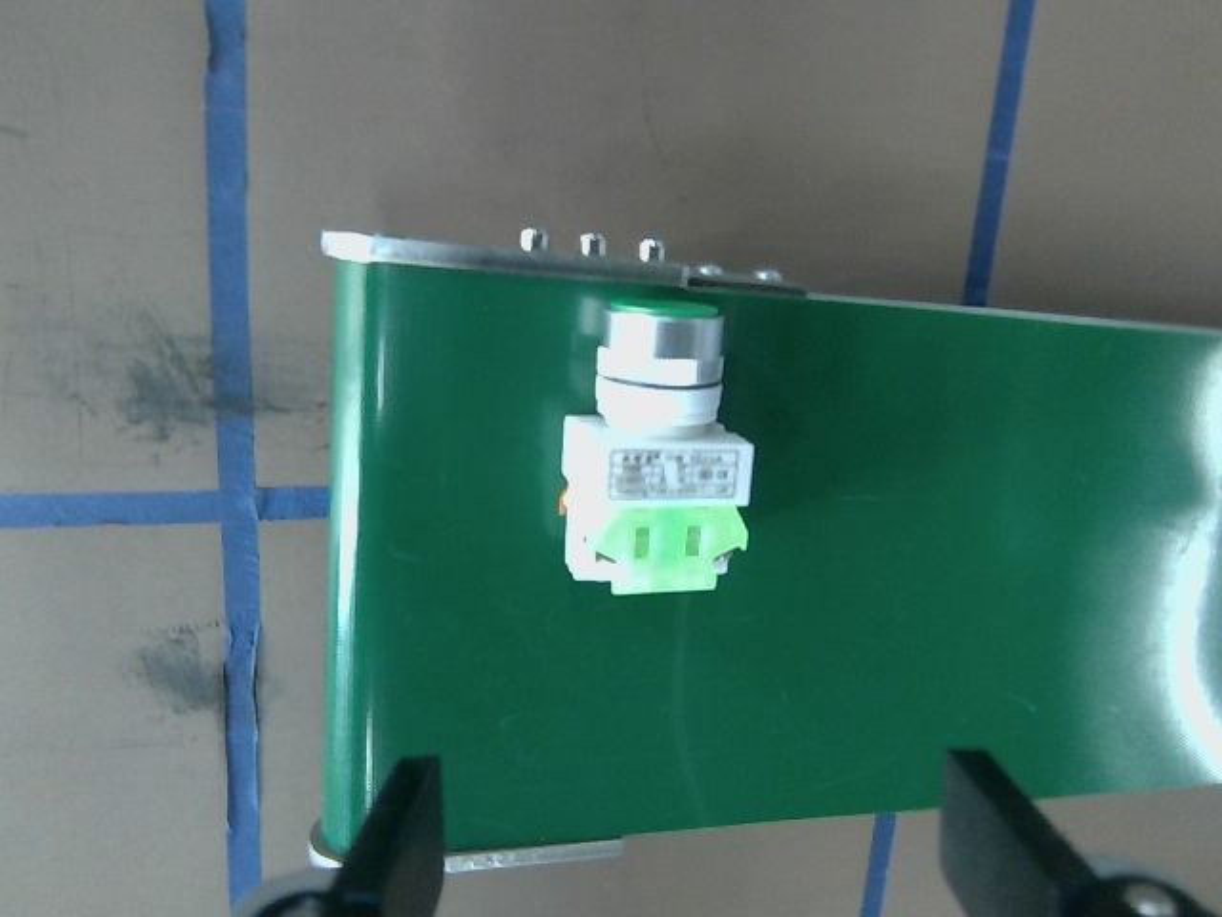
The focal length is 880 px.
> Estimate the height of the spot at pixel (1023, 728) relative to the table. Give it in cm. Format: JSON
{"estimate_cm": 7.1}
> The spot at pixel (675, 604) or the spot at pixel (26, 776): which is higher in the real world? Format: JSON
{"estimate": "spot at pixel (675, 604)"}
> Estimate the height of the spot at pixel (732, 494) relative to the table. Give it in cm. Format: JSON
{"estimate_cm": 9.9}
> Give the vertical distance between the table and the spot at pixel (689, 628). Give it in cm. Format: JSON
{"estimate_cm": 7.1}
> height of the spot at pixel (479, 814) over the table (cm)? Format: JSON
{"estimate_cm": 7.3}
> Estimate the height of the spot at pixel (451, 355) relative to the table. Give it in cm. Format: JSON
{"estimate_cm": 7.1}
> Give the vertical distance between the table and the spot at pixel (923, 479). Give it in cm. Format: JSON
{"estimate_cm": 6.9}
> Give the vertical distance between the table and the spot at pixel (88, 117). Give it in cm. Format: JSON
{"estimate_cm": 0.0}
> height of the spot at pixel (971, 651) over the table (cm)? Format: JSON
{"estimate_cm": 7.0}
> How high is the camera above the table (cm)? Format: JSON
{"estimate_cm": 27.8}
